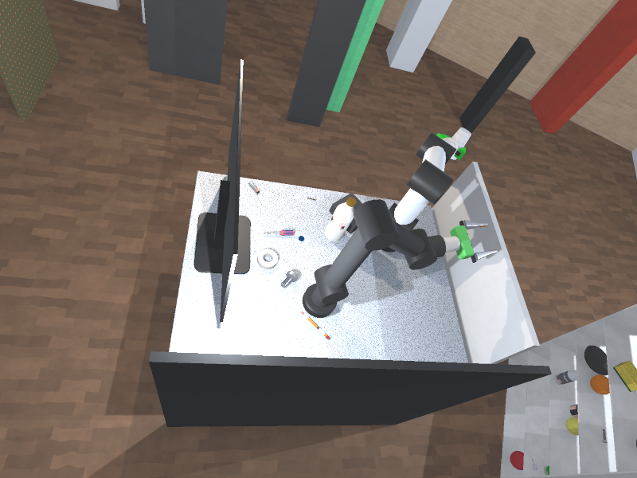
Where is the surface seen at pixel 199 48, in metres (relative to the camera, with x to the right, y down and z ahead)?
(-0.716, -1.142, 2.373)

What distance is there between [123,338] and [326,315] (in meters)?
0.938

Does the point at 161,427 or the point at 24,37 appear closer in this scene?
the point at 161,427

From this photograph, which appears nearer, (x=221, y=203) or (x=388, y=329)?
(x=221, y=203)

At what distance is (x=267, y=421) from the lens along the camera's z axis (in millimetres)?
1500

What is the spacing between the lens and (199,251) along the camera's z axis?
1227 millimetres

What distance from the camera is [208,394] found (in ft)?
3.399

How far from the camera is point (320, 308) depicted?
3.969 ft

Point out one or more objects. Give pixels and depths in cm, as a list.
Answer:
- bottle (340, 220): 129.7 cm
- monitor (206, 221): 129.0 cm
- bolt (289, 279): 124.3 cm

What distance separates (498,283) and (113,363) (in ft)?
4.790

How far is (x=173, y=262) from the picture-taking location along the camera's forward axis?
1859mm

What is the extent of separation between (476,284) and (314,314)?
568mm

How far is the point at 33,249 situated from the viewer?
1.712 m

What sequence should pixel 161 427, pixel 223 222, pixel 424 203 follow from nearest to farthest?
pixel 223 222, pixel 424 203, pixel 161 427

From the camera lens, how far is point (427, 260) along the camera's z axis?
1084 mm

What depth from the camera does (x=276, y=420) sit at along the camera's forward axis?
147.5 cm

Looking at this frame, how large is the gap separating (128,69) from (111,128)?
0.516 m

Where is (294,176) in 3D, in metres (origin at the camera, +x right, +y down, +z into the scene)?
(-0.145, -0.372, 2.350)
